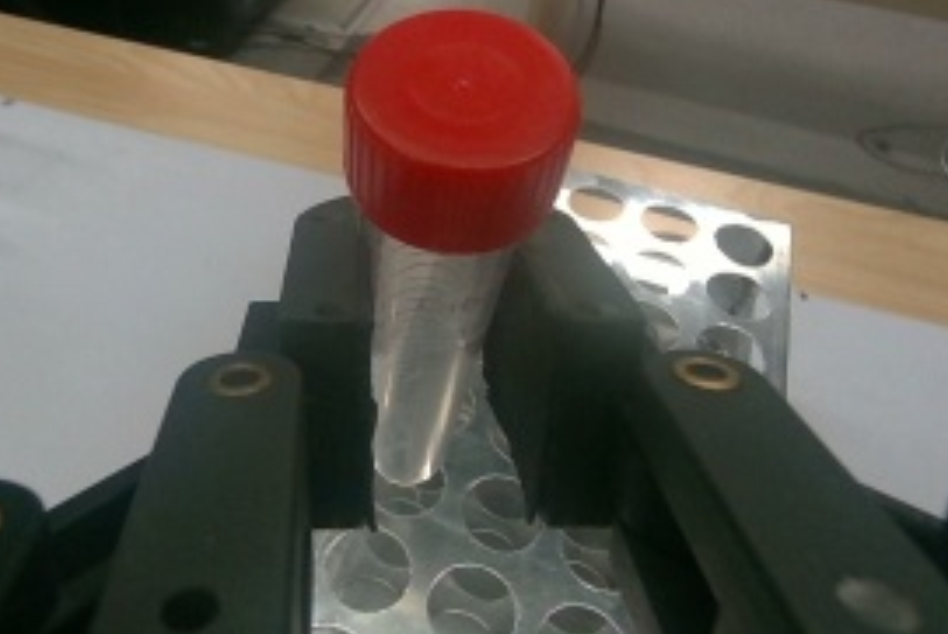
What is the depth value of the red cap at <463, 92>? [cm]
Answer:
5.8 centimetres
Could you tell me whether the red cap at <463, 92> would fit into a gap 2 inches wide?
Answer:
yes
